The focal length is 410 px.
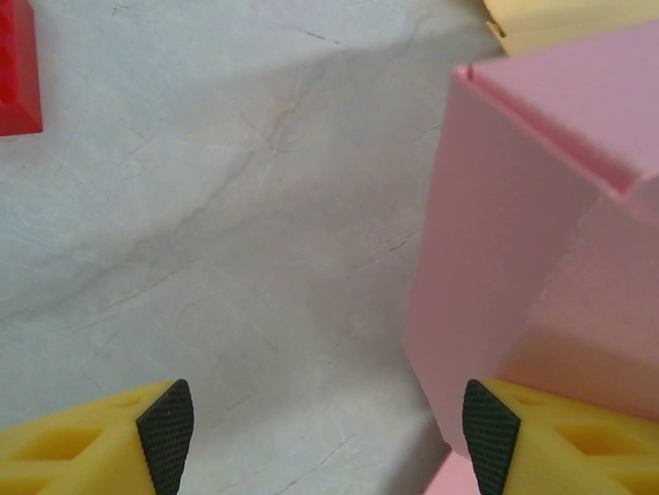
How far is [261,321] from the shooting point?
0.160 m

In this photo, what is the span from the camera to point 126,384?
0.146 m

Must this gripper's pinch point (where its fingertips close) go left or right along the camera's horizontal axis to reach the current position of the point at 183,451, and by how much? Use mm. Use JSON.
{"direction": "left", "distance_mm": 32}

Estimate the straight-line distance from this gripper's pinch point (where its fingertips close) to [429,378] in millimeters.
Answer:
62

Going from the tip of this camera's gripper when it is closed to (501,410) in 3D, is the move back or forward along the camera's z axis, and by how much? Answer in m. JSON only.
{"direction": "back", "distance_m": 0.018}

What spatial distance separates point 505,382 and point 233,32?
0.192 m

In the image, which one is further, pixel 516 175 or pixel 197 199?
pixel 197 199

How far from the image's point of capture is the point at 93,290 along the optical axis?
0.501ft

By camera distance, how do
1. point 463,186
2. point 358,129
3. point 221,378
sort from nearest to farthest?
point 463,186 → point 221,378 → point 358,129

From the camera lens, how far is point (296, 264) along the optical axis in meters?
0.169

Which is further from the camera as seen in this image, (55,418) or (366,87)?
(366,87)

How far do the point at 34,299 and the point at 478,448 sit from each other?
0.509ft

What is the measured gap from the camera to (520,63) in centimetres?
7.9

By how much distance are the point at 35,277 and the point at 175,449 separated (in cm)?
10.6

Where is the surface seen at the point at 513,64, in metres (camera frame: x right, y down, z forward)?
(0.037, -0.036, 0.078)

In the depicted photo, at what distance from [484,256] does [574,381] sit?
0.099ft

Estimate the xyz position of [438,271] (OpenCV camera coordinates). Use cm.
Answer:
(3.1, 0.6, 11.1)

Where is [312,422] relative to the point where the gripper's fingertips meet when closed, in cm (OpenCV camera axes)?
(-0.5, 3.1, 6.0)

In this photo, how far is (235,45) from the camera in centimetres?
19.4

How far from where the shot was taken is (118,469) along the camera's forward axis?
0.205ft

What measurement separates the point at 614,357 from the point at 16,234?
0.190m

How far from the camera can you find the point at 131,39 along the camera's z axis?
18.5 centimetres

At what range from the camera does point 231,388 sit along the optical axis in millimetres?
152

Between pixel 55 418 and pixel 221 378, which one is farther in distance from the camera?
pixel 221 378

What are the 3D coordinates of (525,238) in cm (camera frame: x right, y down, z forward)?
(3.7, -0.2, 7.4)

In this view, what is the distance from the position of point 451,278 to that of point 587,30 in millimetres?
224

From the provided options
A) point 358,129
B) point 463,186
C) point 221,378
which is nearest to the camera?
point 463,186
